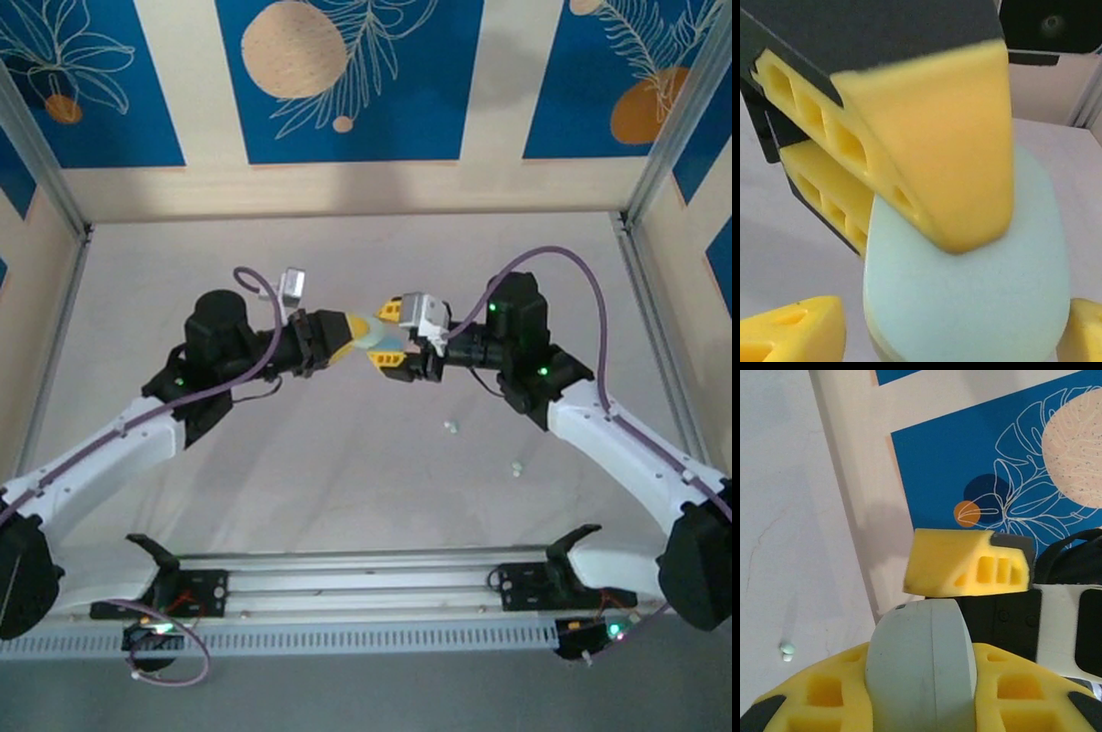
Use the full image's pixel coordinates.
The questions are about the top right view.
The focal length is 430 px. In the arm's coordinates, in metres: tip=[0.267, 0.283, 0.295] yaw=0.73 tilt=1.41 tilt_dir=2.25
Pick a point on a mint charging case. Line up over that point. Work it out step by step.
Mint charging case: pixel (969, 318)
Spot straight below the gripper: (951, 318)
Error right in the picture ≈ -0.001 m
Error up in the picture ≈ -0.009 m
Picture right, in the arm's axes = (cos(yaw), sin(yaw)) = (cos(0.73), sin(0.73)) = (0.745, 0.667)
Picture up, in the arm's axes = (-sin(yaw), cos(yaw)) = (-0.667, 0.745)
Move = error right × picture right + error up × picture up = -0.001 × (0.745, 0.667) + (-0.009) × (-0.667, 0.745) = (0.005, -0.007) m
New position = tip + move = (0.267, 0.283) + (0.005, -0.007) = (0.272, 0.276) m
Distance to move = √(0.005² + (-0.007)²) = 0.009 m
Lined up already (within 0.02 m)? 0.009 < 0.02, so yes
